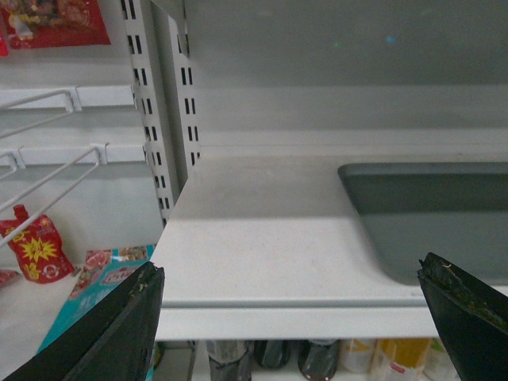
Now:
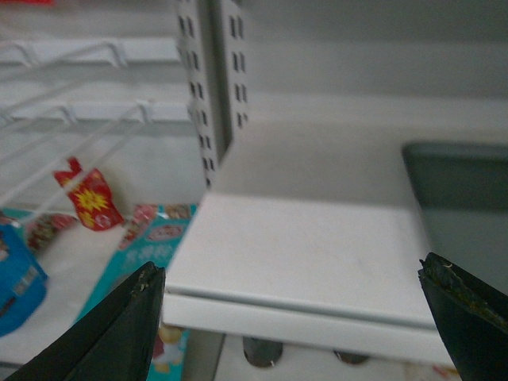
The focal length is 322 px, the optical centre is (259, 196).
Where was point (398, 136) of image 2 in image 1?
[334, 163]
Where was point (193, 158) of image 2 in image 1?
[148, 198]
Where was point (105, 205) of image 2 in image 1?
[53, 253]
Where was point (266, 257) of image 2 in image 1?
[231, 266]
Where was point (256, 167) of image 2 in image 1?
[213, 196]
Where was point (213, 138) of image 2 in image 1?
[168, 177]
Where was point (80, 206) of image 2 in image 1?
[25, 257]
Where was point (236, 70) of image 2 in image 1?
[188, 113]
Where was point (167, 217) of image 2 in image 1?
[123, 260]
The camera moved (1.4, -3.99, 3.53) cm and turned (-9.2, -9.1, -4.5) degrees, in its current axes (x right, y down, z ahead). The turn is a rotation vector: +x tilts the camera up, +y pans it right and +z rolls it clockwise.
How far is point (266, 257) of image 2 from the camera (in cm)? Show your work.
In image 1: (231, 266)
Lens distortion: small
Corrected for the turn = (231, 266) rotated by (9.2, 9.1, 4.5) degrees = (279, 213)
Parallax in y = 213 - 257 = -44 px
Pixels from centre = 213 - 196 = 17 px
Depth = (focal length * move down - pixels from centre * move ahead) / parallax = (322 * (-3.99) - 17 * 3.53) / (-44) = (-1284.78 - 60.01) / (-44) = -1344.79 / (-44) = 30.6 cm
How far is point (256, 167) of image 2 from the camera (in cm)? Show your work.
In image 1: (213, 196)
Lens distortion: small
Corrected for the turn = (213, 196) rotated by (9.2, 9.1, 4.5) degrees = (266, 142)
Parallax in y = 142 - 167 = -25 px
Pixels from centre = 142 - 196 = -54 px
Depth = (focal length * move down - pixels from centre * move ahead) / parallax = (322 * (-3.99) - (-54) * 3.53) / (-25) = (-1284.78 - (-190.62)) / (-25) = -1094.16 / (-25) = 43.8 cm
